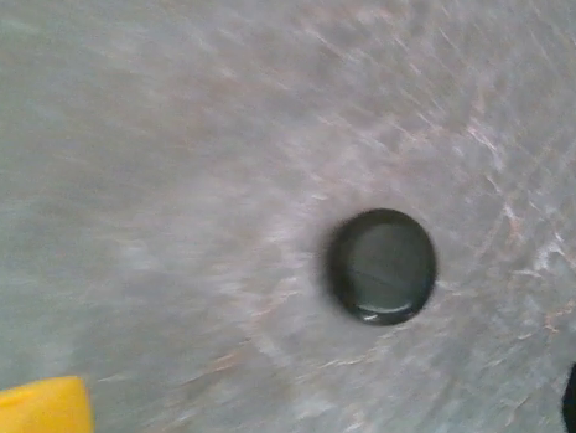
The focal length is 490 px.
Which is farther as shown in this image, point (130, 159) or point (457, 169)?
point (457, 169)

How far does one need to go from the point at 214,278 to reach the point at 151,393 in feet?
0.161

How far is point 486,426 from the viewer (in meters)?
0.218

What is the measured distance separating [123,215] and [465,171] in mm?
159

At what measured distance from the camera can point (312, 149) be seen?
0.719 feet

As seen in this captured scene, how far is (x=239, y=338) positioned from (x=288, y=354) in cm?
2.1

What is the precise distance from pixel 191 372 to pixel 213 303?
1.09 inches

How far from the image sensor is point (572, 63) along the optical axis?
264mm

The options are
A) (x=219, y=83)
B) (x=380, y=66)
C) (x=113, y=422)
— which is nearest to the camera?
(x=113, y=422)

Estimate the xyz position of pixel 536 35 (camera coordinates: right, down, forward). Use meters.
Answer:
(0.139, -0.101, 0.260)

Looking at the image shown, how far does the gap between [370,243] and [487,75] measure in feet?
0.388

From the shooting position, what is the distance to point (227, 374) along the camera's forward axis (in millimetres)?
196

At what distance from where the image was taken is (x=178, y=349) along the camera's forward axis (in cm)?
19.4

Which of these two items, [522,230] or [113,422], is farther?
[522,230]

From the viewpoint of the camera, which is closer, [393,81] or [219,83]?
[219,83]

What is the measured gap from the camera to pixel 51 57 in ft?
0.654

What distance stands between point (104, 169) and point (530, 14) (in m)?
0.238

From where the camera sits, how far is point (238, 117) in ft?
0.700

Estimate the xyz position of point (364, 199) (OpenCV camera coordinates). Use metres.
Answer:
(0.035, -0.008, 0.221)

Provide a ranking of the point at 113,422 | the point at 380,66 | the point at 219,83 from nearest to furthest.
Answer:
the point at 113,422
the point at 219,83
the point at 380,66

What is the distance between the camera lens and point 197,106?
21.0 cm

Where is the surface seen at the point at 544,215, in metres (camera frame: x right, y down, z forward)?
(0.133, -0.001, 0.243)

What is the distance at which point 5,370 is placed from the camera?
180 millimetres
